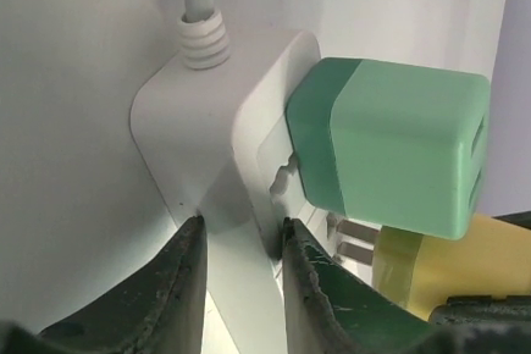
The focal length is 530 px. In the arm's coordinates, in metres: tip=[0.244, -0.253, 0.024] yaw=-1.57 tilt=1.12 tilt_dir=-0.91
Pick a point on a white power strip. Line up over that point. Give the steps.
White power strip: pixel (209, 121)
Going straight down, the gripper lands at: (190, 215)
Error right in the image ≈ -0.021 m, after correcting for the viewing angle (in raw pixels, the point is right of the landing spot)
Error up in the image ≈ 0.036 m
Image right, in the arm's axes = (cos(yaw), sin(yaw)) = (cos(-1.57), sin(-1.57)) = (0.001, -1.000)
Image up, in the arm's axes = (-sin(yaw), cos(yaw)) = (1.000, 0.001)
Move = error right × image right + error up × image up = -0.021 × (0.001, -1.000) + 0.036 × (1.000, 0.001) = (0.036, 0.021) m
New position = tip + move = (0.244, -0.253) + (0.036, 0.021) = (0.280, -0.232) m
Length of the move = √(0.036² + 0.021²) = 0.042 m
Lined up before moving (within 0.02 m)? 0.042 ≥ 0.02, so no
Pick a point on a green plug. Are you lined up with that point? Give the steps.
Green plug: pixel (385, 119)
Going straight down, the gripper lands at: (190, 215)
Error right in the image ≈ 0.001 m
Error up in the image ≈ 0.036 m
Image right, in the arm's axes = (cos(yaw), sin(yaw)) = (cos(-1.57), sin(-1.57)) = (0.001, -1.000)
Image up, in the arm's axes = (-sin(yaw), cos(yaw)) = (1.000, 0.001)
Move = error right × image right + error up × image up = 0.001 × (0.001, -1.000) + 0.036 × (1.000, 0.001) = (0.036, -0.001) m
New position = tip + move = (0.244, -0.253) + (0.036, -0.001) = (0.280, -0.254) m
Length of the move = √(0.036² + (-0.001)²) = 0.036 m
Lined up (within 0.02 m)? 0.036 ≥ 0.02, so no
